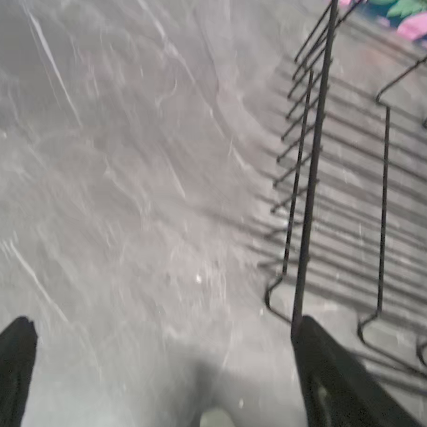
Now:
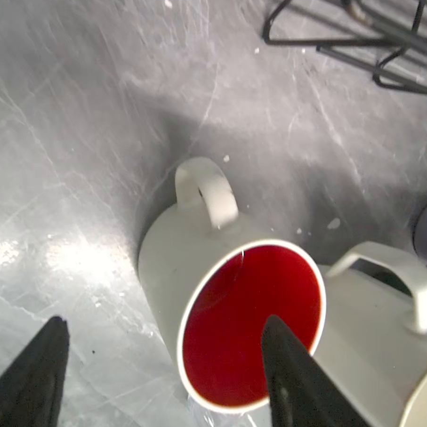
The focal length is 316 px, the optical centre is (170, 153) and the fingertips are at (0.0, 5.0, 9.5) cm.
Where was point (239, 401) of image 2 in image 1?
out of view
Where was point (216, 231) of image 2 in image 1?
out of view
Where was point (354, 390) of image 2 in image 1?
out of view
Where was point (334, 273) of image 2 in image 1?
out of view
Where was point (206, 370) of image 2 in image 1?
out of view
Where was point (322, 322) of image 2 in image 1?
out of view
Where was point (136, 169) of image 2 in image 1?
[169, 408]
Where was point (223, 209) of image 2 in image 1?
out of view
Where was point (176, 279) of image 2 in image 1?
out of view
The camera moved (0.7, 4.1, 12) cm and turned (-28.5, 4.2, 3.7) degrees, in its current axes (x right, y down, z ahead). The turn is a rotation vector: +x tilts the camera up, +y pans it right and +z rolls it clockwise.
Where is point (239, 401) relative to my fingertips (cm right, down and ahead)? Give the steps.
Same point in image 1: out of view, so can't triangulate
Depth by eye ≈ 15.2 cm
Right of the camera ≈ 3.4 cm
Down from the camera ≈ 11.2 cm
Offset = (right, down, depth) - fingertips = (3.4, 11.2, 15.2) - (0.0, 5.0, 9.5) = (3.4, 6.2, 5.7) cm
Between the fingers? no
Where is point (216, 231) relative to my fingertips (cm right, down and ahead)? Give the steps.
Same point in image 1: out of view, so can't triangulate
Depth by eye ≈ 15.8 cm
Right of the camera ≈ 2.3 cm
Down from the camera ≈ 3.6 cm
Offset = (right, down, depth) - fingertips = (2.3, 3.6, 15.8) - (0.0, 5.0, 9.5) = (2.3, -1.4, 6.3) cm
Between the fingers? no
